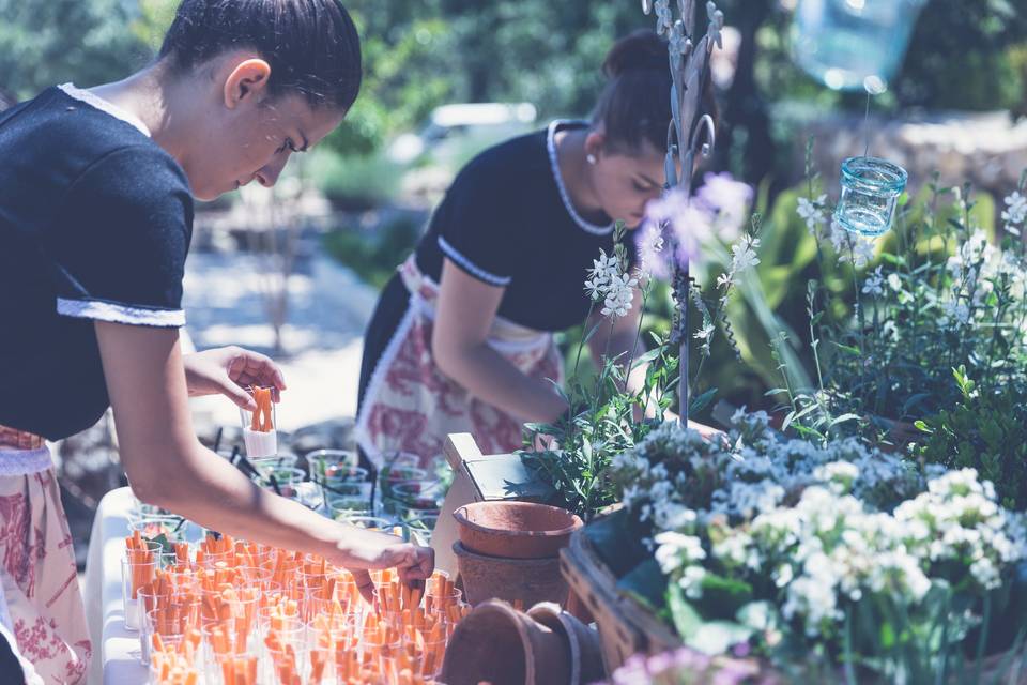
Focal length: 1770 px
Operator: Let me know the length of the terracotta pot at (516, 529). (Unit: feet)
Robot: 0.4
Operator: How far is the terracotta pot at (516, 529) from the girl with hair bun at (516, 271)? (Unit: feet)
Robot: 2.5
Operator: gripper aperture needed for the hanging blue glass jar at (869, 195)? (Unit: feet)
Robot: 0.2
Operator: Camera-wise, the girl with hair bun at (516, 271) or the hanging blue glass jar at (869, 195), which is closer?
Robot: hanging blue glass jar
